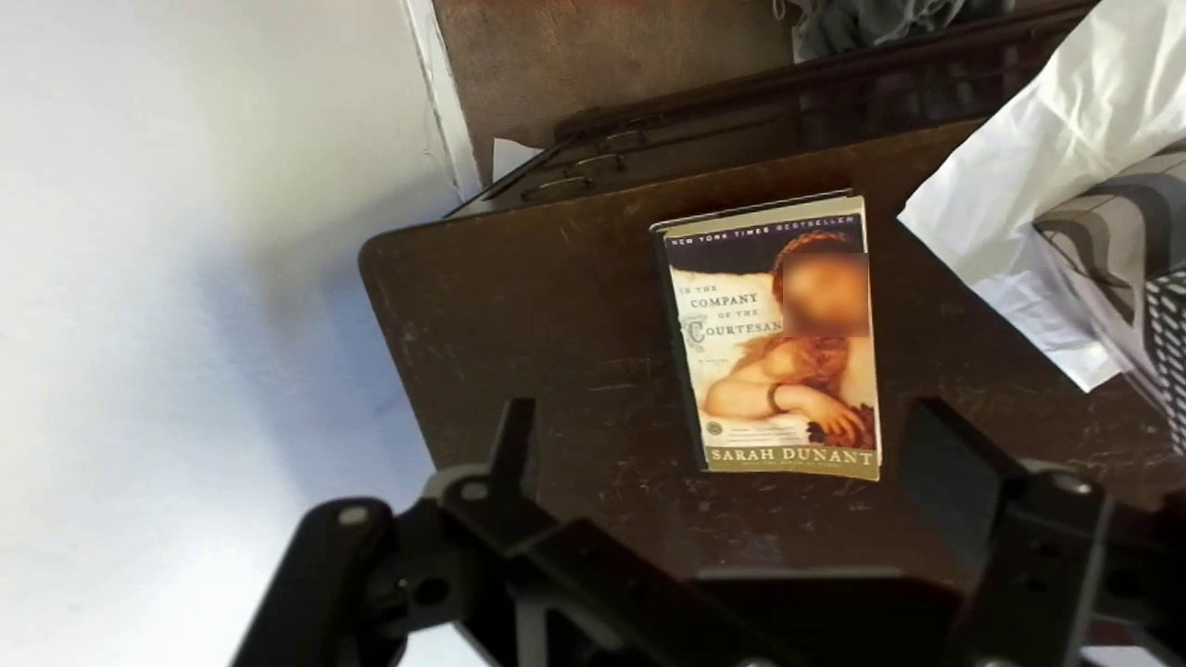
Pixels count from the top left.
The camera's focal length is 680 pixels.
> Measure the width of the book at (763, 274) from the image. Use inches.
5.9 inches, roughly.
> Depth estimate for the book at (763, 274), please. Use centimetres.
The camera is 47.8 centimetres from the book at (763, 274).
